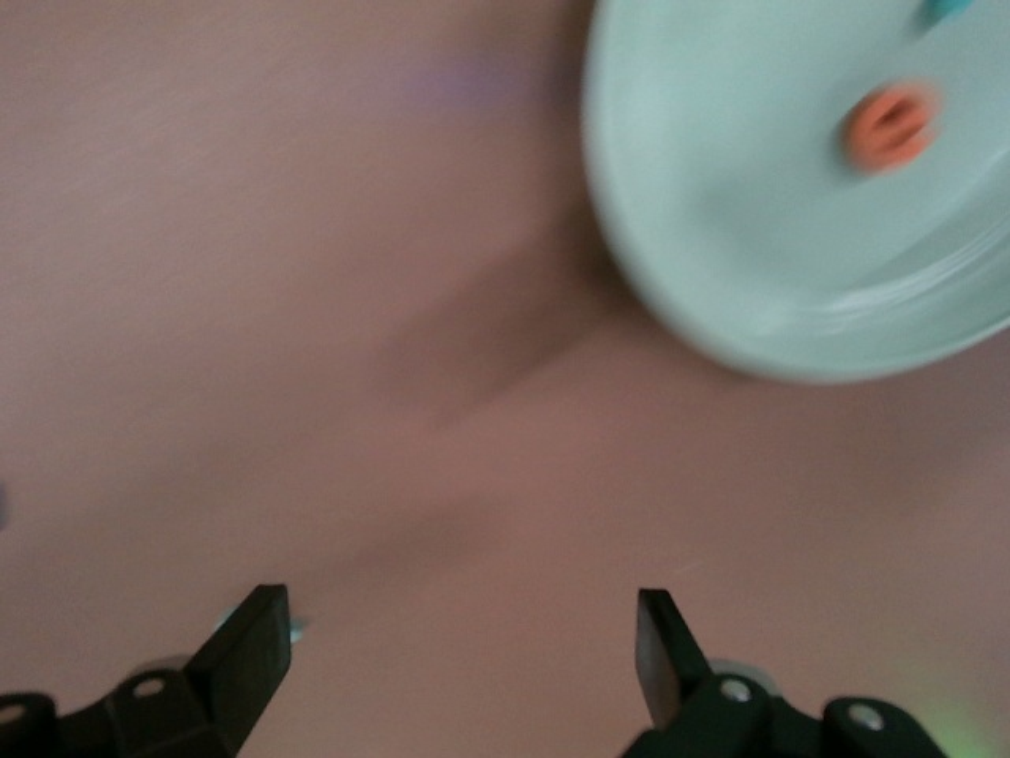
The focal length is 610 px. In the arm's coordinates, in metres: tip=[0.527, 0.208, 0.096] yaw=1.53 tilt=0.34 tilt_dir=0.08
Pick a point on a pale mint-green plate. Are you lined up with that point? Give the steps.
Pale mint-green plate: at (797, 267)
Spot straight below the gripper: (469, 417)
Offset right in the image ~ 0.124 m
Offset up in the image ~ 0.064 m
Image right, in the arm's axes = (cos(yaw), sin(yaw)) = (cos(1.53), sin(1.53)) = (0.041, 0.999)
Image up, in the arm's axes = (-sin(yaw), cos(yaw)) = (-0.999, 0.041)
Move = offset right * image right + offset up * image up = 0.124 * (0.041, 0.999) + 0.064 * (-0.999, 0.041) = (-0.059, 0.127) m
Target = tip + move = (0.527, 0.208) + (-0.059, 0.127) = (0.468, 0.335) m
Distance to move = sqrt((-0.059)**2 + 0.127**2) = 0.140 m
Lined up (within 0.02 m)? 0.140 >= 0.02, so no
